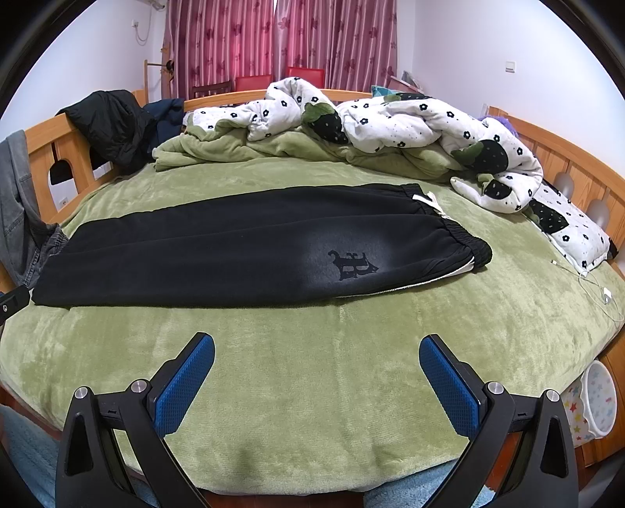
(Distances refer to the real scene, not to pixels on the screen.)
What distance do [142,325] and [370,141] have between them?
73.4 centimetres

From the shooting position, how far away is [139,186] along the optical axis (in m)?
0.651

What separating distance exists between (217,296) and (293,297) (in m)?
0.102

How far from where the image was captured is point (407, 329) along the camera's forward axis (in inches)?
11.21

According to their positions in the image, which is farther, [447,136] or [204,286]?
[447,136]

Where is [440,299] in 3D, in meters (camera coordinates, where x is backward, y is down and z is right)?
(-0.323, 0.049, 0.183)

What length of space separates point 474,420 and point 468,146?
2.633 ft

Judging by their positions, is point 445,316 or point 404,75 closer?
point 445,316

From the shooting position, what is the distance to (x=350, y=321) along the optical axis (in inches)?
11.58

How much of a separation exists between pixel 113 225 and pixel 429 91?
2.411 meters

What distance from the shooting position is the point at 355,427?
0.196 metres

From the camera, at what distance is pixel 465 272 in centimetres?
37.0

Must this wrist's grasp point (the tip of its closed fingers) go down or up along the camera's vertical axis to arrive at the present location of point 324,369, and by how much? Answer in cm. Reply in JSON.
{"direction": "down", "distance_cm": 7.5}

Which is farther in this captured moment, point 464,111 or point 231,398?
point 464,111

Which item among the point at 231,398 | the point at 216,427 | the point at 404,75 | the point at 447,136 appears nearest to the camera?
the point at 216,427

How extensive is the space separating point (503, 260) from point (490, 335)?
23.3 cm

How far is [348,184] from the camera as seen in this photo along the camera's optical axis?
24.74 inches

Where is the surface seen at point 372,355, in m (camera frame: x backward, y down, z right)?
(-0.258, 0.101, 0.064)

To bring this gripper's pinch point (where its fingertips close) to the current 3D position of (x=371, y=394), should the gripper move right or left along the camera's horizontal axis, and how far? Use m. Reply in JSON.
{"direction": "right", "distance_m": 0.056}

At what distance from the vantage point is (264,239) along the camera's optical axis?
1.230 feet

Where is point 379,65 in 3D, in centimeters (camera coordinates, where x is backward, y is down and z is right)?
(-178.6, -207.9, 64.4)

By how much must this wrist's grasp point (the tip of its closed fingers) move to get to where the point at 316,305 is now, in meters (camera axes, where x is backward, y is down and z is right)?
(-0.184, 0.015, -0.002)

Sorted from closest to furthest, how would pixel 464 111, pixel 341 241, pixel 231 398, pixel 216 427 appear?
1. pixel 216 427
2. pixel 231 398
3. pixel 341 241
4. pixel 464 111

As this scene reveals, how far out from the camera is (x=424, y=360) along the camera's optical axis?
103 mm

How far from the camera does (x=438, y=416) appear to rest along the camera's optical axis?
19.7cm

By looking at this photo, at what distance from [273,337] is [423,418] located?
19.3cm

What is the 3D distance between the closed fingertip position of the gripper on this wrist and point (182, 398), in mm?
79
